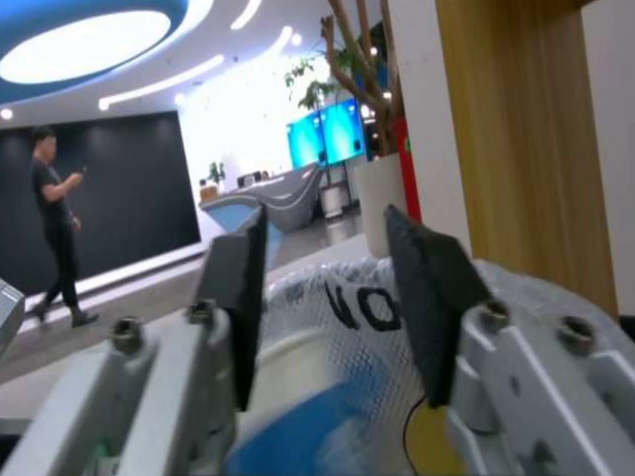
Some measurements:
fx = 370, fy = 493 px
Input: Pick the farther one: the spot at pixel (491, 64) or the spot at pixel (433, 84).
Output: the spot at pixel (433, 84)
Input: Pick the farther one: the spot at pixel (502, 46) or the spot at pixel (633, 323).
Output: the spot at pixel (633, 323)
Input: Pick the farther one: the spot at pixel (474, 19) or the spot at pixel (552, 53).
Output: the spot at pixel (552, 53)
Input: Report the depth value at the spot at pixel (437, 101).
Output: approximately 40.7 inches
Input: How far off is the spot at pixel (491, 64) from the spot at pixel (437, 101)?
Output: approximately 23.7 inches
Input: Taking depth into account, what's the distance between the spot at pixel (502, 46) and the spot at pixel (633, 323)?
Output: approximately 23.6 inches
